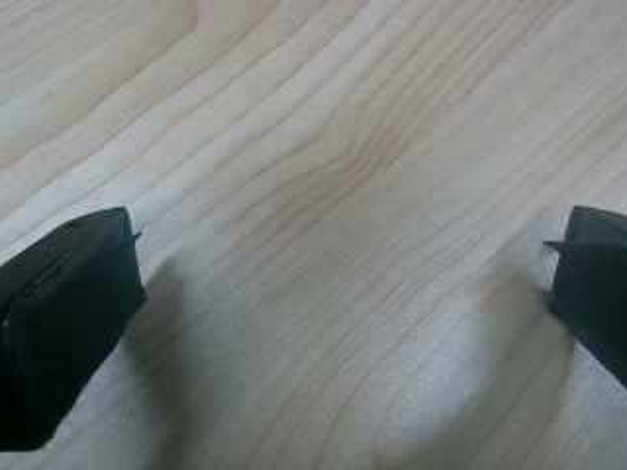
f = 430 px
Along the camera's viewing axis, point (290, 185) is one hundred seven millimetres out.
From where the picture was taken, point (171, 132) is about one hundred thirteen millimetres away.
Between point (577, 445) and point (218, 181), the one closer to the camera is point (577, 445).
From where the picture was taken, point (359, 341) is about ninety-three millimetres away.
Between point (357, 392) and point (498, 61), the one closer to the camera is point (357, 392).
